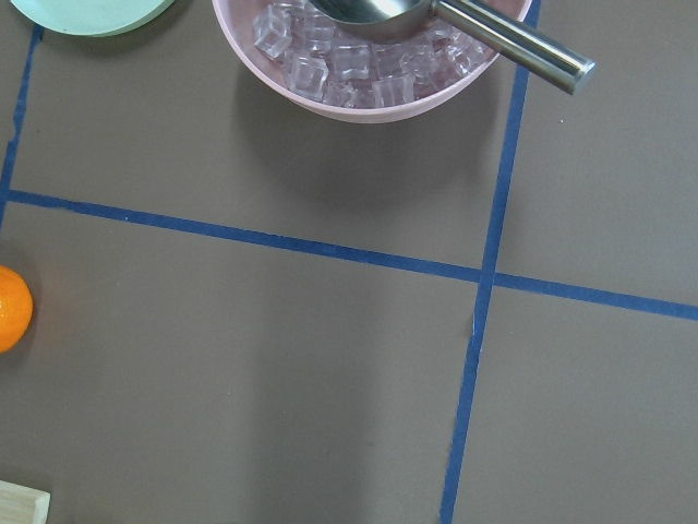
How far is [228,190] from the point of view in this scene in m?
0.400

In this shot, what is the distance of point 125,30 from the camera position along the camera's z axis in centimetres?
40.5

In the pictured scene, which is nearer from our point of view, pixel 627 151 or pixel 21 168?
pixel 627 151

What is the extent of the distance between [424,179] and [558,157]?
0.329 feet

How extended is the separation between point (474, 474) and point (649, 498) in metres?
0.122

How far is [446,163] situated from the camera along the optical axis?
384 mm

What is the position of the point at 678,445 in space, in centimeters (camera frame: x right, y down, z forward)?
(23.3, 13.2, 35.6)

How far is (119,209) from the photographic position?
409 millimetres

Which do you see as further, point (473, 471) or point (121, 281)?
point (121, 281)

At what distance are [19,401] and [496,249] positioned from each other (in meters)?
0.399

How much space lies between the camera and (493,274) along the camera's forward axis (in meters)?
0.376

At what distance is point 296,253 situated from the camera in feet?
1.285

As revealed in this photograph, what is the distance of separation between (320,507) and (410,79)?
0.315 m

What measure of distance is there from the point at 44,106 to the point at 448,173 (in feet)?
1.111

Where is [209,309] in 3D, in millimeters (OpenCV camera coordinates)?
(-110, 39, 396)

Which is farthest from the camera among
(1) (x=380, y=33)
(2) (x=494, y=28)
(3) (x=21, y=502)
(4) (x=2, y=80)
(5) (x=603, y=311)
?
(4) (x=2, y=80)

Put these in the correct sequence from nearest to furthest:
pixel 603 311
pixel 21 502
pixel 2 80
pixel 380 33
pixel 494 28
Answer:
1. pixel 494 28
2. pixel 380 33
3. pixel 603 311
4. pixel 21 502
5. pixel 2 80

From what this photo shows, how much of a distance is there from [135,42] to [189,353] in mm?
259

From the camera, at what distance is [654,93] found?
37.2 cm

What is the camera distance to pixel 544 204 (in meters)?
0.375

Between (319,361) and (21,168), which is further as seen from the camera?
(21,168)

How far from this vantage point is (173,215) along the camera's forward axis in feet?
1.324

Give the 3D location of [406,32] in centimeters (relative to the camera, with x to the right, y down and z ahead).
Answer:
(3.4, -13.8, 30.4)
